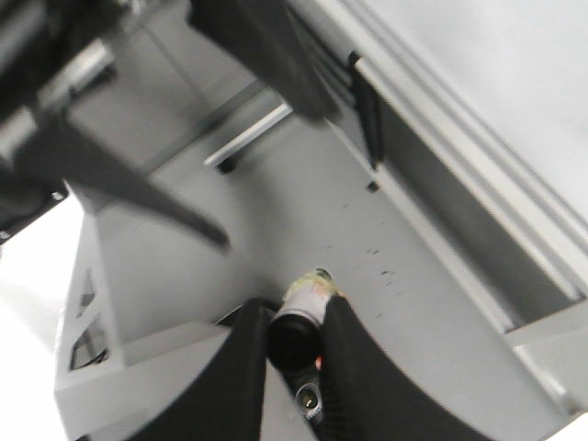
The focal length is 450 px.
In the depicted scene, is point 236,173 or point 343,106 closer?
point 343,106

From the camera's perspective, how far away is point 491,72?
0.25 metres

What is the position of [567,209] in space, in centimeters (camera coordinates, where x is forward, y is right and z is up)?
(26.8, 15.9, 0.1)

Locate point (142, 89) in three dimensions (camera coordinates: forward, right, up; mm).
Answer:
(1073, -367, 288)

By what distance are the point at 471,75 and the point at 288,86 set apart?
148 millimetres

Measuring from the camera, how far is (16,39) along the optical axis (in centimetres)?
12.9

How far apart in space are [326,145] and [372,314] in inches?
18.66

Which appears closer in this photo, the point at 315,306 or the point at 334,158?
the point at 315,306

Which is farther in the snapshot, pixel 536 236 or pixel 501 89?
pixel 536 236

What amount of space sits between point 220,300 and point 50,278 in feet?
2.37

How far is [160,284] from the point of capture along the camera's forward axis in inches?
48.78

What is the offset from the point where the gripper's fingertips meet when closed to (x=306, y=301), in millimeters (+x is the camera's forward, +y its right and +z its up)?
(1, 2, 8)

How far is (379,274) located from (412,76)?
78.3 cm

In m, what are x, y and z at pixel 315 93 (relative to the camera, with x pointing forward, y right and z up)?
(0.165, 0.007, 0.043)

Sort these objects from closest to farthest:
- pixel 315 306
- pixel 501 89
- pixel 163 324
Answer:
pixel 315 306
pixel 501 89
pixel 163 324

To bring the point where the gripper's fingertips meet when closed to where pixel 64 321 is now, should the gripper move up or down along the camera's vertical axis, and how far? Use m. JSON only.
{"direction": "down", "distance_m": 0.086}

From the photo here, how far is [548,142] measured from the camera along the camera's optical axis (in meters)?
0.24

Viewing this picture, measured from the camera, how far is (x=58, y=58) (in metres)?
0.15

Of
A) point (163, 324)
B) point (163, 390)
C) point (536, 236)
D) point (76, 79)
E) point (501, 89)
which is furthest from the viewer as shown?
point (163, 324)

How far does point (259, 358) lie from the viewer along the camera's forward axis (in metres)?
0.09

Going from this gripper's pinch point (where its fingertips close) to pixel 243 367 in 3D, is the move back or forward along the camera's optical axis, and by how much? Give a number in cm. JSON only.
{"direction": "back", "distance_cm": 3.7}

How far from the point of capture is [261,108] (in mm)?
1325

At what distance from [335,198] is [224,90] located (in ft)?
1.39

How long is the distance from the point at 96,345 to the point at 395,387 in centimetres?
55.8

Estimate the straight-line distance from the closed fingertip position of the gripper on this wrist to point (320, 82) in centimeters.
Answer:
9.2

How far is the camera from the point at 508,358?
967mm

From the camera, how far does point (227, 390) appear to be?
0.07m
